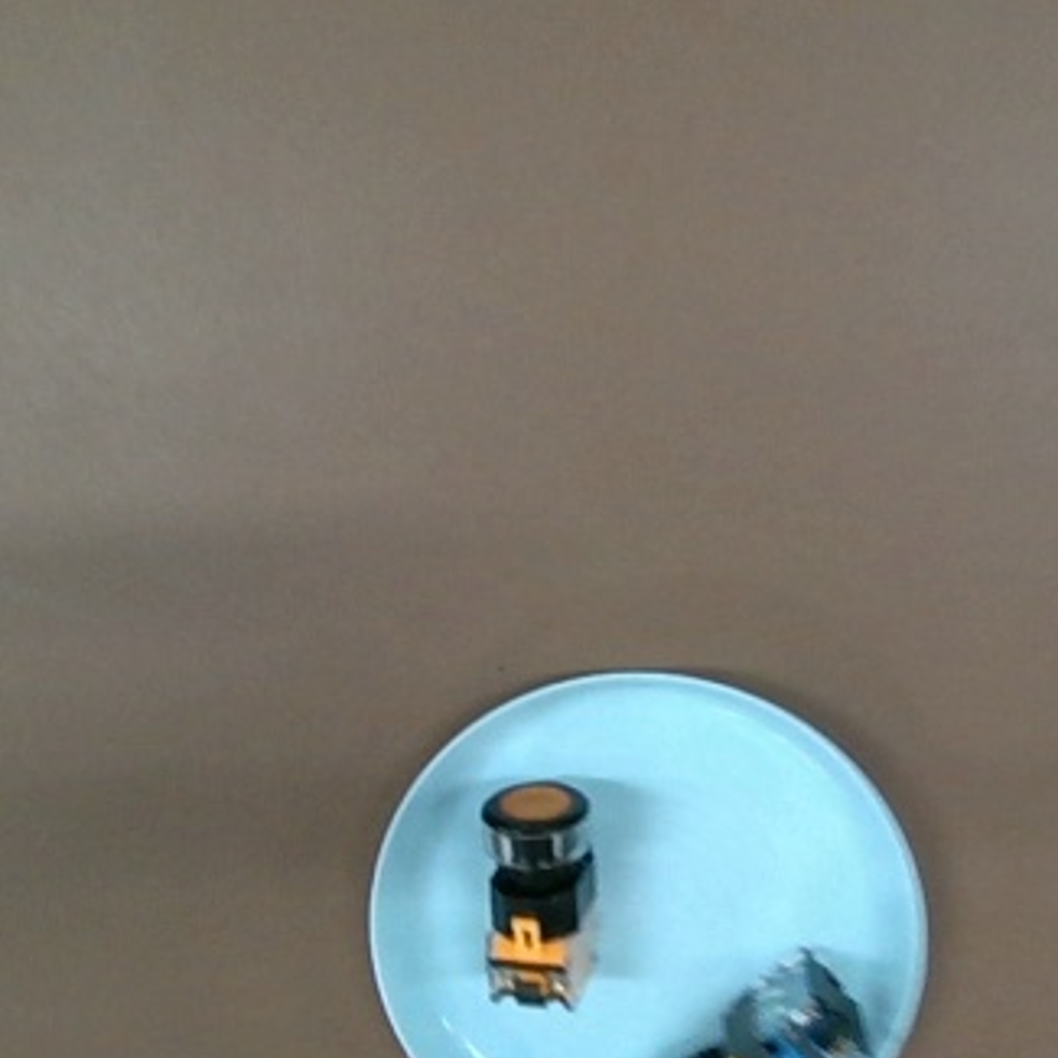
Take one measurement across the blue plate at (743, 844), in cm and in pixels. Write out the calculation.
Real size ≈ 18.9 cm
Edge pixels: (372, 932), (926, 932)
Size in the image = 926 − 372 = 554 px
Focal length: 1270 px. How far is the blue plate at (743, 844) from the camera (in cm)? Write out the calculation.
Depth = focal length × real size ÷ size in the image = 1270 × 18.9 ÷ 554 = 43.3 cm
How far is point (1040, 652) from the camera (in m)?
0.414
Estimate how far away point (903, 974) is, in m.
0.426
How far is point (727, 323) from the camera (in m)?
0.401
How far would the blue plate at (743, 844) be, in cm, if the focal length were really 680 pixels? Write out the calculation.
Depth = focal length × real size ÷ size in the image = 680 × 18.9 ÷ 554 = 23.2 cm
